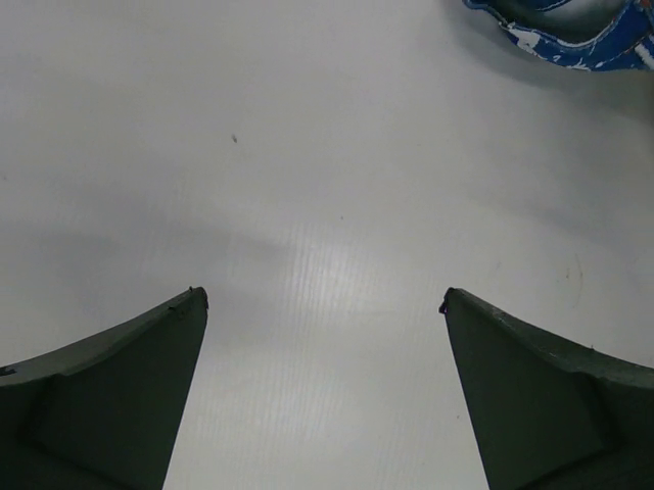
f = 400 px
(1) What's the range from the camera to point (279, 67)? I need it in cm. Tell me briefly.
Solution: Approximately 26.3 centimeters.
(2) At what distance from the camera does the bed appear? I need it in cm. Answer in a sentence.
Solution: I'd need a view that shows the bed, and this one doesn't.
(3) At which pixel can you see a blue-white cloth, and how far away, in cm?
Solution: (572, 31), 29.3 centimeters
